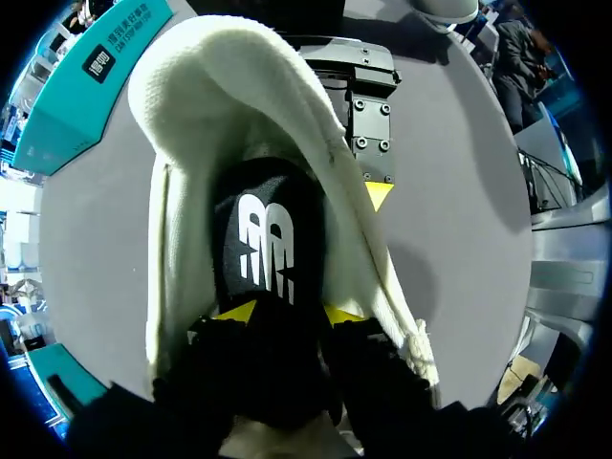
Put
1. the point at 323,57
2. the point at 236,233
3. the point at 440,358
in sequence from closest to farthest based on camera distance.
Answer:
the point at 323,57 < the point at 236,233 < the point at 440,358

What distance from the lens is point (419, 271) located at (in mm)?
140

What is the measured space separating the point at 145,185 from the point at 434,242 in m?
0.265

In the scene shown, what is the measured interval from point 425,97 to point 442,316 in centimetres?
22.1

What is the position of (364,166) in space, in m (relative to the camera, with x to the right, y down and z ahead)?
(0.029, -0.028, 0.084)

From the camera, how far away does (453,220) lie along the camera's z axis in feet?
0.466

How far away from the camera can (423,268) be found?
0.140 metres

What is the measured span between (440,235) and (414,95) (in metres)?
0.145

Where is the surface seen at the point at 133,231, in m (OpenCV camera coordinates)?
(-0.161, 0.003, 0.148)

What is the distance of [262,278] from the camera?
4.02 inches

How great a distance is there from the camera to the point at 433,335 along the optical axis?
135mm

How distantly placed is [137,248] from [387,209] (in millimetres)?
225

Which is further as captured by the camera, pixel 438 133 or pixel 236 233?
pixel 438 133

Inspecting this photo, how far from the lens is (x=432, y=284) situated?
13.9 cm

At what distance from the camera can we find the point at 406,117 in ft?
0.490

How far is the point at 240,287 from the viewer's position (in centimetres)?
10.3

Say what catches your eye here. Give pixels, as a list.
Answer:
- black insole [267,245]

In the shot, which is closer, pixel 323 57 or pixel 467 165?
pixel 323 57
